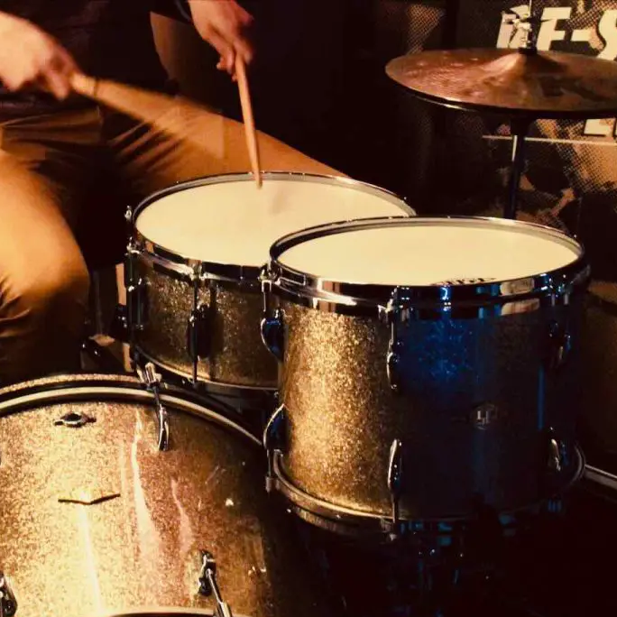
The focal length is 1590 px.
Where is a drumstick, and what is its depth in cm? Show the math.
Location: (249, 123)
Endpoints: (238, 56), (260, 188)
Size in pixels = √((260 - 238)² + (188 - 56)²) = 134 px
True size ≈ 18.0 cm
Depth = focal length × true size / size in pixels = 1590 × 18.0 / 134 = 213.6 cm
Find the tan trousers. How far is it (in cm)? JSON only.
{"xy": [47, 197], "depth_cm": 232.6}
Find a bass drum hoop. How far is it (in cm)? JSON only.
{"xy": [0, 410], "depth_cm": 179.0}
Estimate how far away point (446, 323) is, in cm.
174.0
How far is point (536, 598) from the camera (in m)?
2.318
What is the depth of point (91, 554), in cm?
164.2
